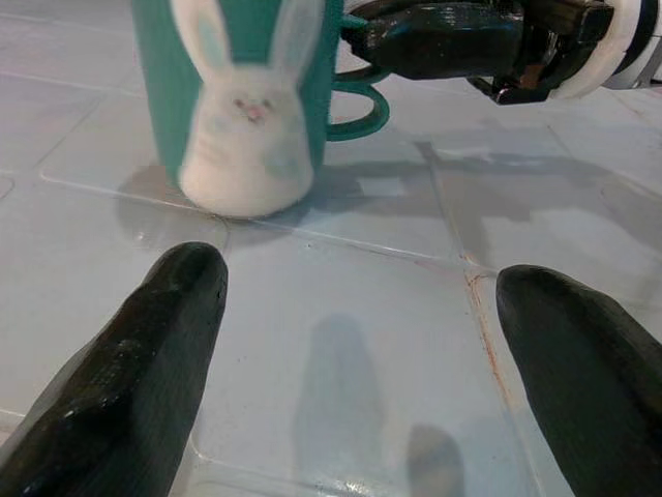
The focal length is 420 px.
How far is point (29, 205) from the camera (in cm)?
19.2
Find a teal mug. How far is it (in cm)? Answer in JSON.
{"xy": [242, 78], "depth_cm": 14.1}
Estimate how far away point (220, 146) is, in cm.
16.1
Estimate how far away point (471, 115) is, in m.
0.32
